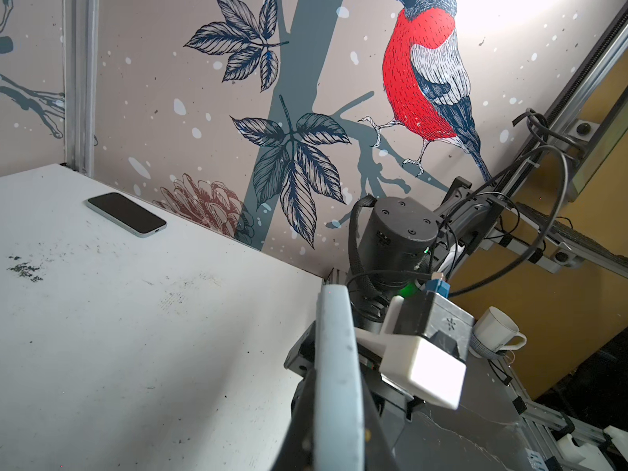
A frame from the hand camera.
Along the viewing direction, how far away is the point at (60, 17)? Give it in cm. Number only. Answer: 56.9
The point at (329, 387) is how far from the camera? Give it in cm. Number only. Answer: 6.8
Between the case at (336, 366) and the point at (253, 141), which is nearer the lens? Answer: case at (336, 366)
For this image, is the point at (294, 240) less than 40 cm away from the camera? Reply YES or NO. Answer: NO
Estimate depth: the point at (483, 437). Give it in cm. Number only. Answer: 52.7
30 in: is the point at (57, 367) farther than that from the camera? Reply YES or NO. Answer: NO
